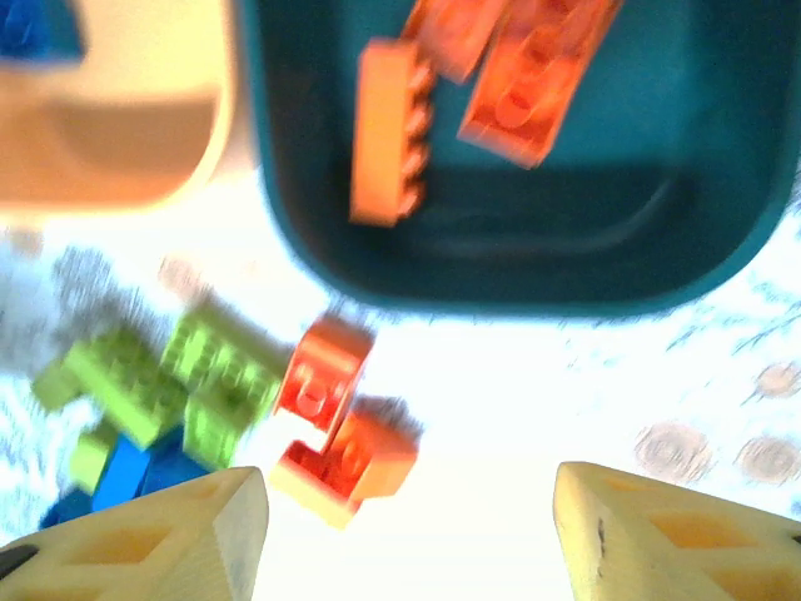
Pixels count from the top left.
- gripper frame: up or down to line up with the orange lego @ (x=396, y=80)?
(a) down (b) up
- (b) up
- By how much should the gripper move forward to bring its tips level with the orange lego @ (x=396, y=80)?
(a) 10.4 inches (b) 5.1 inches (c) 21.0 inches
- (b) 5.1 inches
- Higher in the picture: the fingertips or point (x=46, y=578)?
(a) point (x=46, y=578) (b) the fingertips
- (b) the fingertips
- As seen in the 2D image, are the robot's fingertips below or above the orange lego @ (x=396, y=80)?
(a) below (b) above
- (a) below
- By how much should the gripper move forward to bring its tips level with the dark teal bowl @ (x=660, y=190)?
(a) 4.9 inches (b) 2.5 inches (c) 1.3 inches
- (a) 4.9 inches
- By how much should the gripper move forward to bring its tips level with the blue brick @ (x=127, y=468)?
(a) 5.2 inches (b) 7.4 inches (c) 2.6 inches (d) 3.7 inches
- (a) 5.2 inches
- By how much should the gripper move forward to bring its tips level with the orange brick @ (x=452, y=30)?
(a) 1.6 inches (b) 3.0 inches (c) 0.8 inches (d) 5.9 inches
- (d) 5.9 inches
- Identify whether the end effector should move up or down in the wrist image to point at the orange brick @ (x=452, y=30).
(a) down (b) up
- (b) up
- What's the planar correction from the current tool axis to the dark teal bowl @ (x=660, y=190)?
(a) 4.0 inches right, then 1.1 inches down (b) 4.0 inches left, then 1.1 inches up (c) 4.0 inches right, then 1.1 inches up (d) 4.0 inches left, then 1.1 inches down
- (c) 4.0 inches right, then 1.1 inches up
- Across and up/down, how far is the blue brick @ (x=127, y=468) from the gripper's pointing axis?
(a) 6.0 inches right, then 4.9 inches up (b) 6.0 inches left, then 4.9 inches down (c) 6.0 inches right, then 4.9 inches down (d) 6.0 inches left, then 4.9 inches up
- (b) 6.0 inches left, then 4.9 inches down
